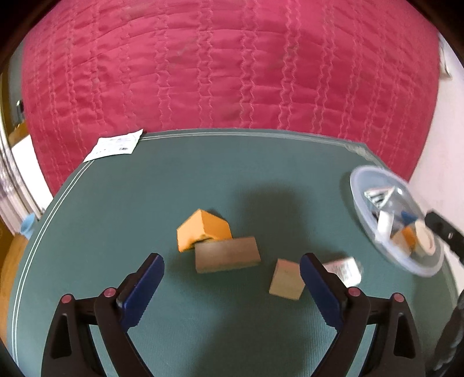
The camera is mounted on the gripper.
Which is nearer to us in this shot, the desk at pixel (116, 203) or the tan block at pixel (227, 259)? the tan block
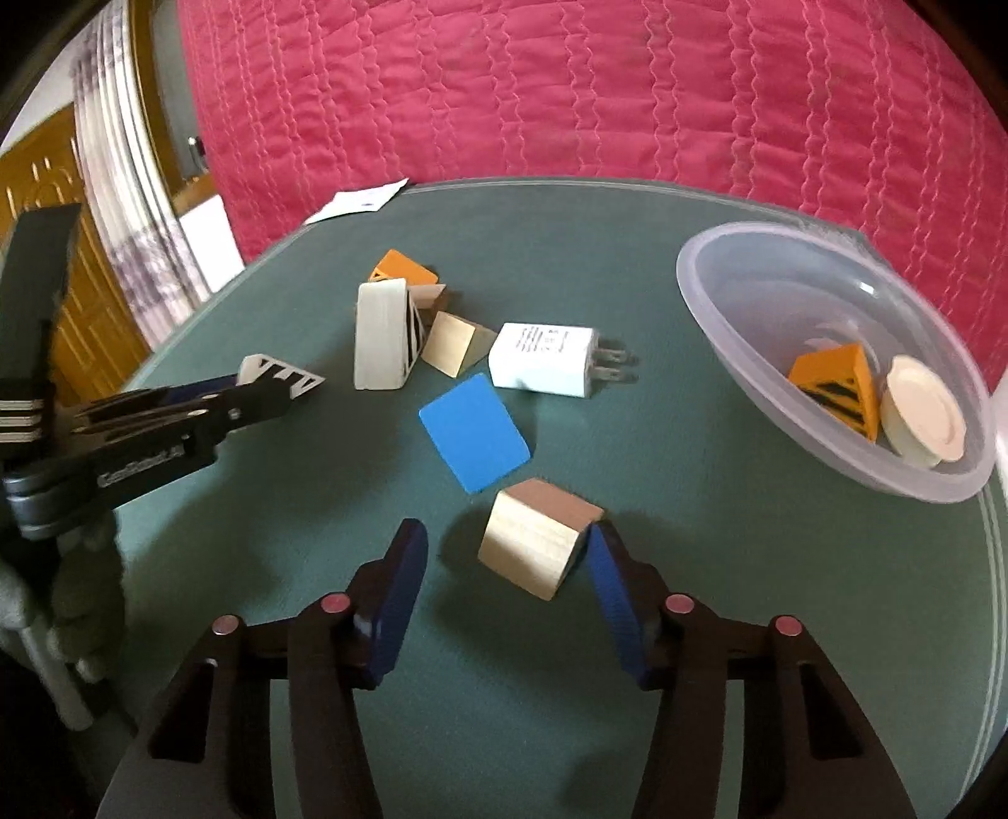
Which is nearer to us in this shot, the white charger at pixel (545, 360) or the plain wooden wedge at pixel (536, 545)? the plain wooden wedge
